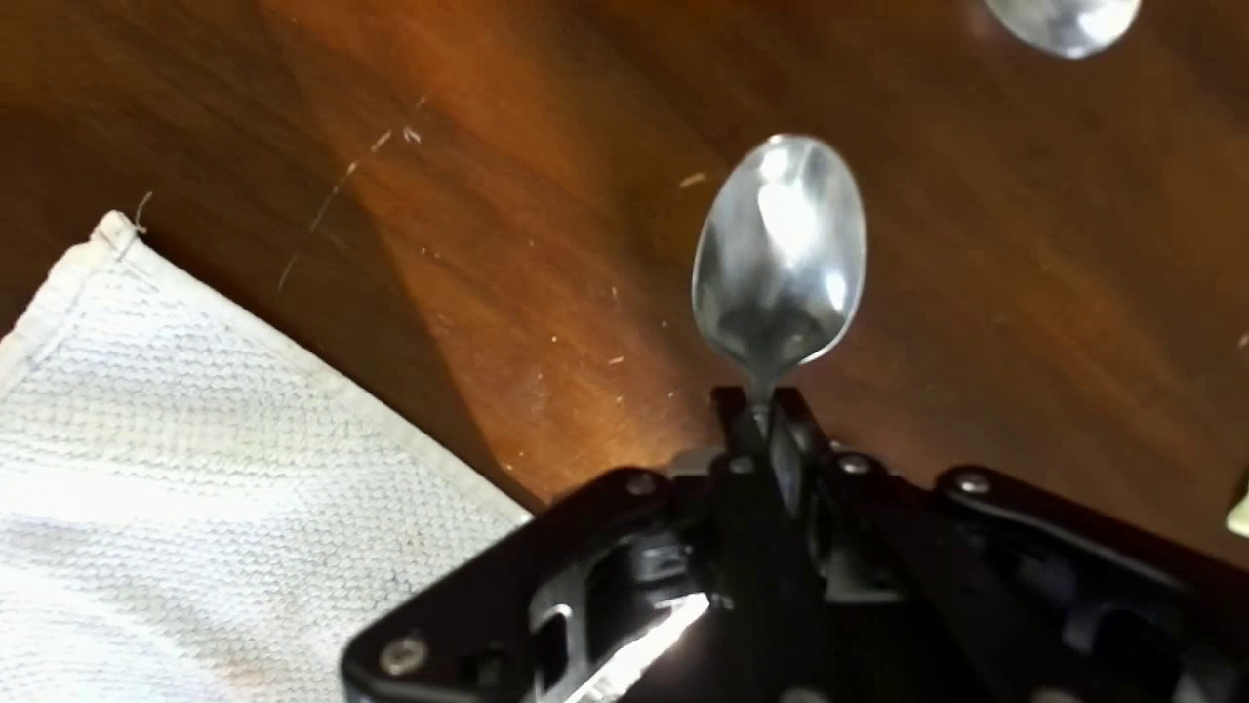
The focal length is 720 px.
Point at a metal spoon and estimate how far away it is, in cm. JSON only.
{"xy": [783, 245], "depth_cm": 14.7}
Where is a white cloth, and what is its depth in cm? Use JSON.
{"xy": [236, 509], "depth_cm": 24.2}
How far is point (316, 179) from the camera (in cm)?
19.8
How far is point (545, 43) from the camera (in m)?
0.18
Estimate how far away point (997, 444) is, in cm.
22.8
